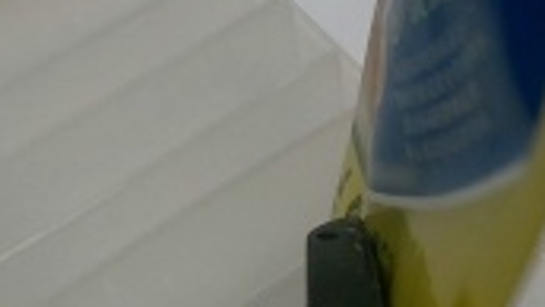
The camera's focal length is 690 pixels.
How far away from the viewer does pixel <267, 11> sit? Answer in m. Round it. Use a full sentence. In this image, the depth of pixel <267, 11> is roughly 0.27 meters.
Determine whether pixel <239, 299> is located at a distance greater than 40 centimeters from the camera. no
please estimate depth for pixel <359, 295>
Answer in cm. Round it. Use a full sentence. From the viewpoint of this photo, pixel <359, 295> is 9 centimeters away.
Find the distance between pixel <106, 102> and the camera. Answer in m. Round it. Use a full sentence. The distance from the camera to pixel <106, 102> is 0.26 meters.
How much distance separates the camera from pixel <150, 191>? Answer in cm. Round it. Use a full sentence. The range from the camera to pixel <150, 191> is 26 centimeters.
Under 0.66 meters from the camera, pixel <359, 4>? yes
